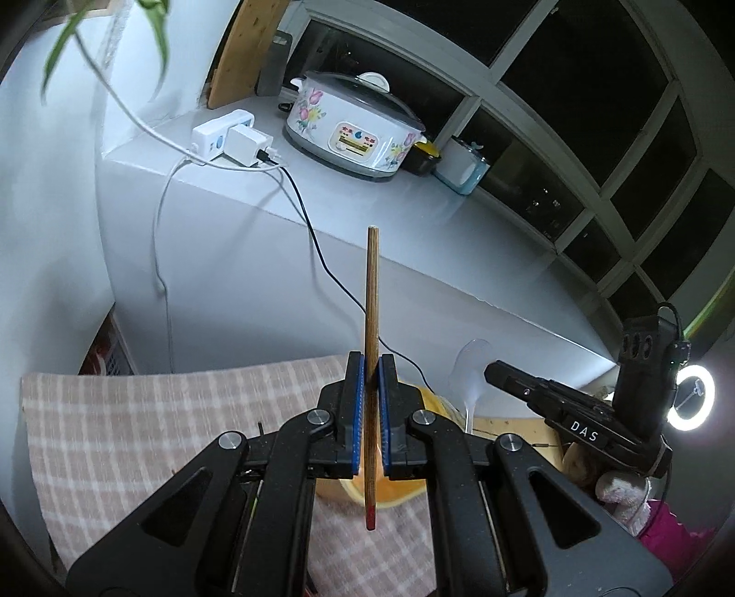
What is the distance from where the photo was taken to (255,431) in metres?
0.304

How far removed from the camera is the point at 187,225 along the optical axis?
1.025ft

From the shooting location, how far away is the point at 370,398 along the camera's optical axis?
4.38 inches

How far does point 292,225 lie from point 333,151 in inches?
7.98

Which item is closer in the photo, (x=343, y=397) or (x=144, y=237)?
(x=343, y=397)

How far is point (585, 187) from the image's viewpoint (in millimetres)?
1008

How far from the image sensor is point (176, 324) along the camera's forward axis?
1.482ft

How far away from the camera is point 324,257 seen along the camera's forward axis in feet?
1.176

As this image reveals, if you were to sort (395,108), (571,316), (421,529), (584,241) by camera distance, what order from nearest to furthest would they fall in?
1. (421,529)
2. (395,108)
3. (571,316)
4. (584,241)

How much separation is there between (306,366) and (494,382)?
287 mm

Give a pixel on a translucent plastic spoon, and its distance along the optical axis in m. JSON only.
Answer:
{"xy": [471, 368], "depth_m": 0.206}

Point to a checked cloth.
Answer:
[138, 427]

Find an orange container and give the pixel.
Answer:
(427, 404)

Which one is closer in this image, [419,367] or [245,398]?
[245,398]

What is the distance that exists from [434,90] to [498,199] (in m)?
0.550

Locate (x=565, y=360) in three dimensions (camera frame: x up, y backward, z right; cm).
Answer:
(-19.1, -61.2, 52.8)

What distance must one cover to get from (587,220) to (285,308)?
59.38 inches

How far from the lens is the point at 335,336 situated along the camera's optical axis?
479 mm

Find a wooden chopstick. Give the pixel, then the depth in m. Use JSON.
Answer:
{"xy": [372, 331], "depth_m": 0.124}

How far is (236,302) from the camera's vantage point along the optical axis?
414 millimetres

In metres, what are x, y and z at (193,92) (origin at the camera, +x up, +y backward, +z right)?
(0.386, -0.370, -0.344)
